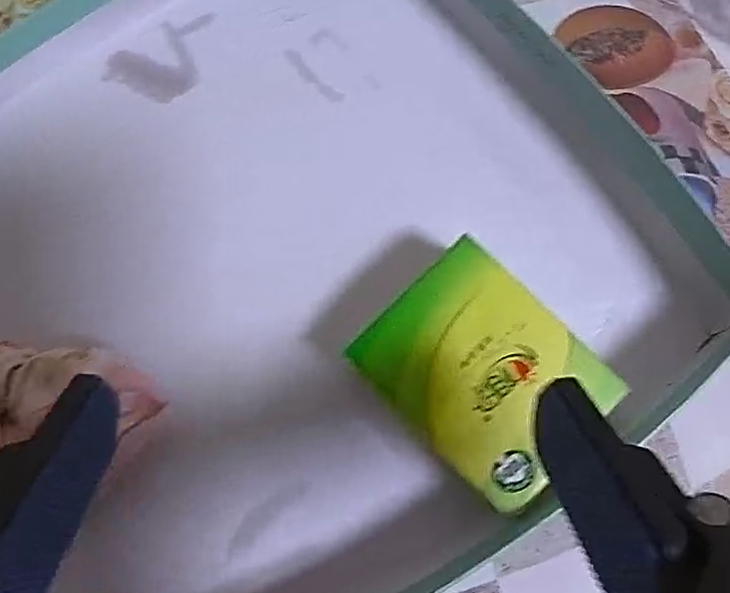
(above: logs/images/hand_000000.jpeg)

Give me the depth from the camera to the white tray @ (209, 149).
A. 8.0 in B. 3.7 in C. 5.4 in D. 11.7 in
A.

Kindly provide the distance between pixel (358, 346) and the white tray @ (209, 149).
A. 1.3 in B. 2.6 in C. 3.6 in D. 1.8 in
C.

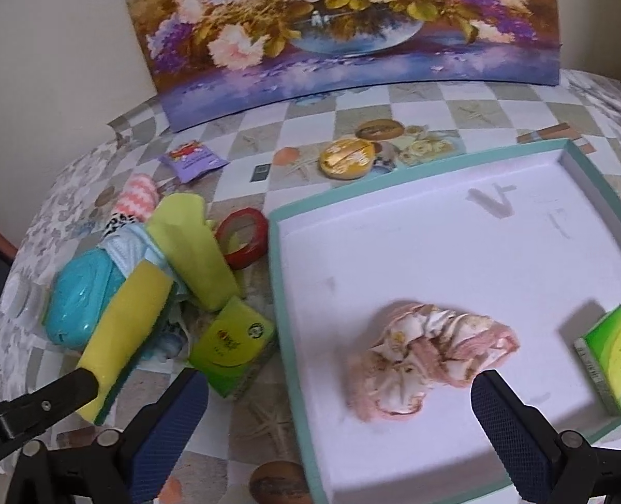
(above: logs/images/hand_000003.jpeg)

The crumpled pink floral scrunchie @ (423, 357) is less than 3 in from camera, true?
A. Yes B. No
B.

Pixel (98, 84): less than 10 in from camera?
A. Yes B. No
B.

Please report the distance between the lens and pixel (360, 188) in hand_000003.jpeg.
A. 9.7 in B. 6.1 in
A.

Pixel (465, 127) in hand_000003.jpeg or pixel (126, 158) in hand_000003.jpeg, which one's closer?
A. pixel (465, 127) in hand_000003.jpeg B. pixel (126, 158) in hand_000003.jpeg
A.

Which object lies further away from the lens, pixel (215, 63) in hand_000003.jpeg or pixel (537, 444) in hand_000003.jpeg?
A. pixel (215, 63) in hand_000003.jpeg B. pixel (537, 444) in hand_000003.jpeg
A.

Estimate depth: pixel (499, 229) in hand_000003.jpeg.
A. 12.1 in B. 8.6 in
B.

